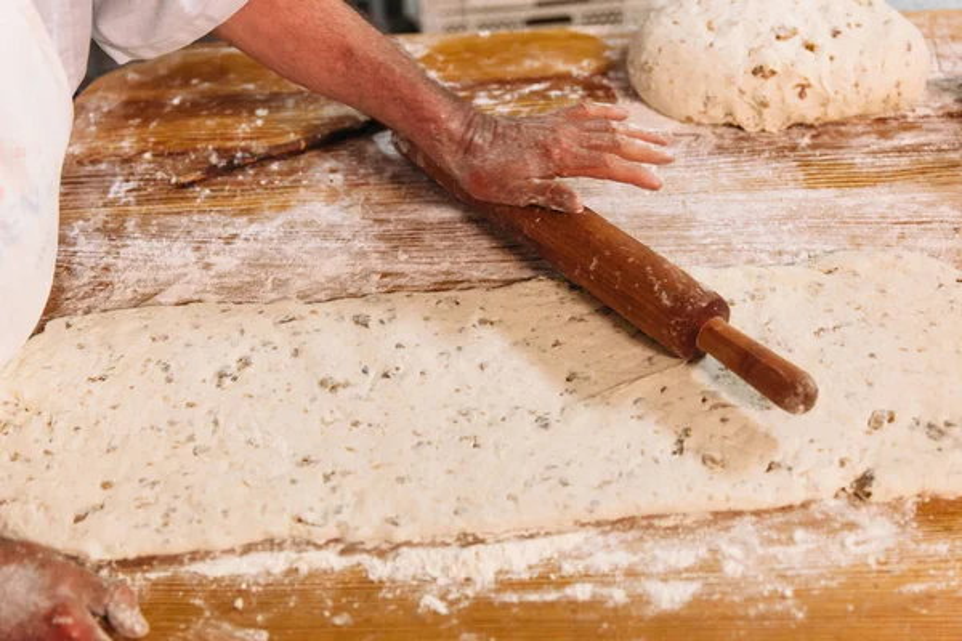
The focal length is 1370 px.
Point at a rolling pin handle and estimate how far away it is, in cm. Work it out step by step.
Pixel: (759, 366)
Edges: (703, 327), (813, 404)
Apparent size = sqrt((813 - 703)^2 + (404 - 327)^2) = 134 px
Physical size ≈ 9.7 cm
Depth = focal length * physical size / apparent size = 1370 * 9.7 / 134 = 99.2 cm
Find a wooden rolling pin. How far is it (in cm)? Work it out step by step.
Pixel: (640, 290)
Edges: (396, 140), (816, 396)
Apparent size = sqrt((816 - 396)^2 + (396 - 140)^2) = 492 px
Physical size ≈ 38.1 cm
Depth = focal length * physical size / apparent size = 1370 * 38.1 / 492 = 106.1 cm
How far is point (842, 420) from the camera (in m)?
1.01
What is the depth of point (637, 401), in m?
1.04
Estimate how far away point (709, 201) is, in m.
1.23
